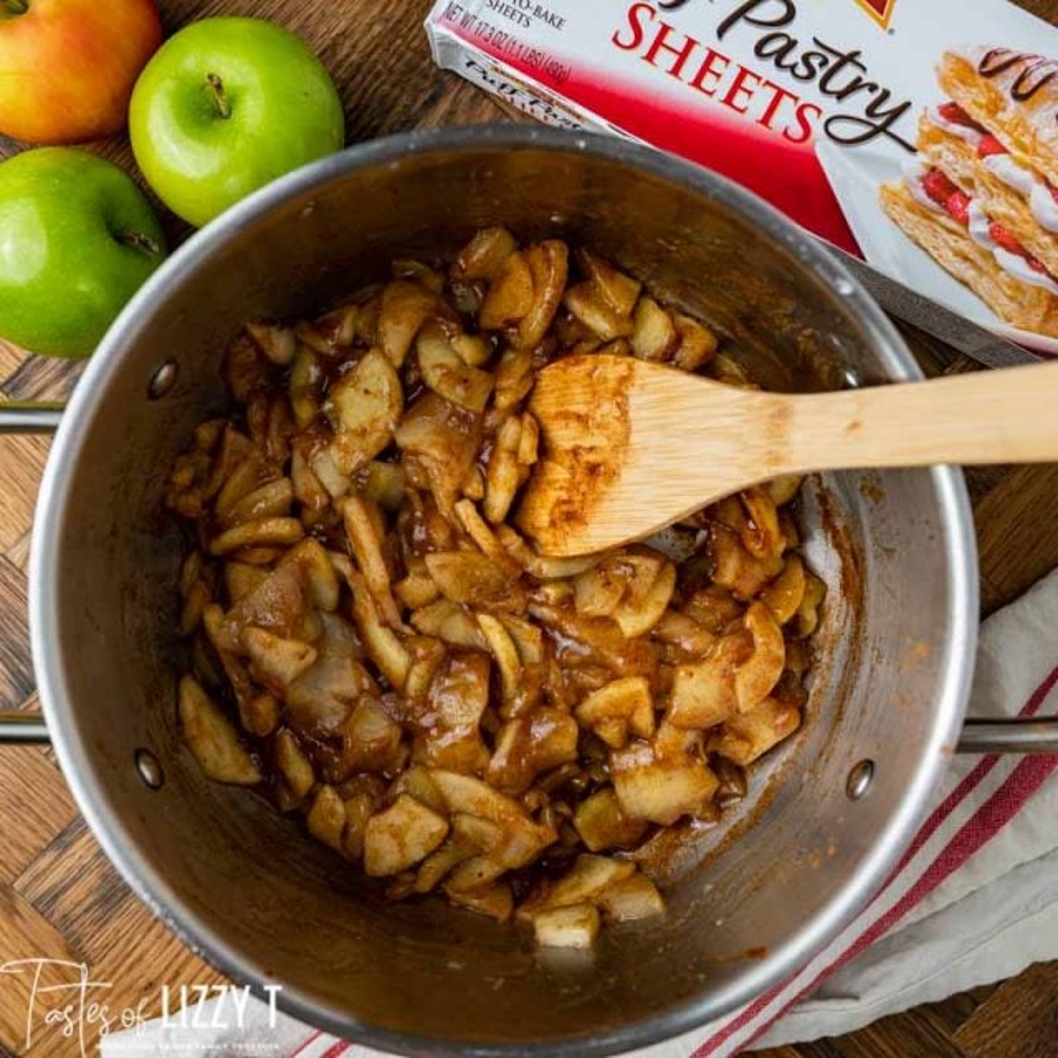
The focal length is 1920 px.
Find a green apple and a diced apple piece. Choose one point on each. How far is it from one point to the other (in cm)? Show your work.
Green apple: pixel (230, 113), depth: about 65.7 cm
Diced apple piece: pixel (371, 554), depth: about 64.8 cm
Offset in the image plane: about 15.8 cm
Depth offset = 65.7 - 64.8 = 0.9 cm
Straight-line distance = sqrt(offset in the image plane^2 + depth offset^2) = sqrt(15.8^2 + 0.9^2) = 15.8 cm
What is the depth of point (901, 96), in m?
0.677
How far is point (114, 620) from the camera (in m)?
0.628
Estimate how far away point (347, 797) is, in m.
0.657
